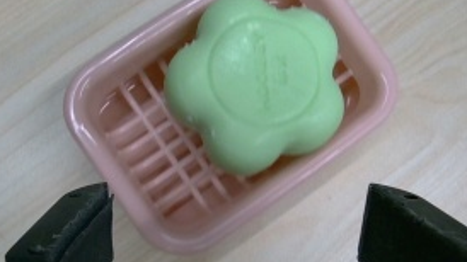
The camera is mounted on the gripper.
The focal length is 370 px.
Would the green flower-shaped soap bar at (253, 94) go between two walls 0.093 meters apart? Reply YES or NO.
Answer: YES
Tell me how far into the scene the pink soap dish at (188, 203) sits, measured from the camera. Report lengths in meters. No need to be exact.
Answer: 0.16 meters, roughly.
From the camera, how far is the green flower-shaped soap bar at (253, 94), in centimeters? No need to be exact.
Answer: Looks like 13 centimeters.
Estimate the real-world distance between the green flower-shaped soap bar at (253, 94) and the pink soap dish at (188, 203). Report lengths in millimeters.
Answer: My estimate is 57 millimeters.
